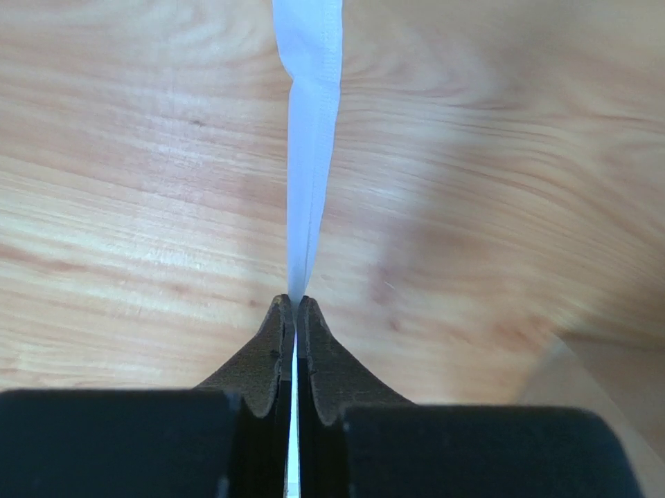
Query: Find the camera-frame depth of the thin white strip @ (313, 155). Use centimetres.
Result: 19.4 cm.
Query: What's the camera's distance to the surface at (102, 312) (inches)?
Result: 8.8 in.
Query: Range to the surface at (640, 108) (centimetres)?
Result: 20.0 cm.
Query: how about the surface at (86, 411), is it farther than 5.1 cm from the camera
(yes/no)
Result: No.
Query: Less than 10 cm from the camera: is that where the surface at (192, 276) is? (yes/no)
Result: No.
